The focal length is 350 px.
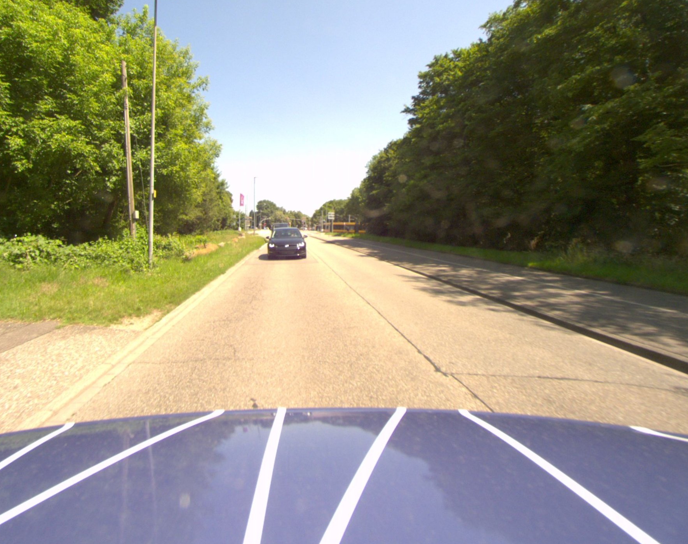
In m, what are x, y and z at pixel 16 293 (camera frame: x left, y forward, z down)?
(6.19, 5.76, 0.46)

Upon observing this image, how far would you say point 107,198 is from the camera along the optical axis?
35.9 feet

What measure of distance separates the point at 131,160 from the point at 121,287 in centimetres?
570

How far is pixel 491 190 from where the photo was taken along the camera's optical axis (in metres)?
23.8

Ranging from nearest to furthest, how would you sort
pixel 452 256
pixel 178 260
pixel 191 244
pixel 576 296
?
pixel 576 296, pixel 178 260, pixel 191 244, pixel 452 256

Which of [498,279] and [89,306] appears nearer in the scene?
[89,306]

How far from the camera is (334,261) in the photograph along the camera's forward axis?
56.0 feet

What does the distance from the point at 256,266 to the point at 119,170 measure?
637cm

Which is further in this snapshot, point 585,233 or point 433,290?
point 585,233

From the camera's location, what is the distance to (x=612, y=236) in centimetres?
1913

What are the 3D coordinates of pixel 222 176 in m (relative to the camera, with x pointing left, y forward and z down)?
(17.64, 47.06, -13.60)

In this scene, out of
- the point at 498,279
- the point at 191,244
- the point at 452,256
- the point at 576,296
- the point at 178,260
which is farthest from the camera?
the point at 452,256

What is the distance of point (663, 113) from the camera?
1410 cm

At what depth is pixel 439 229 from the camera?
35.4 m

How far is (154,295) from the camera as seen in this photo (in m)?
7.19

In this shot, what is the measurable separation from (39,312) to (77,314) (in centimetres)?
58

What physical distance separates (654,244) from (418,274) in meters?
8.57

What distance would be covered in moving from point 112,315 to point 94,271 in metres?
3.41

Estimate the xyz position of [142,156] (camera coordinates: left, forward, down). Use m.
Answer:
(7.04, 10.91, -3.98)

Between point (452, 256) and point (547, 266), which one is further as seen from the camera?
point (452, 256)

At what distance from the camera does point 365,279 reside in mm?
11842

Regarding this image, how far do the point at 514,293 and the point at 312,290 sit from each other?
17.4ft

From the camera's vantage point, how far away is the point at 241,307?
7.21 m
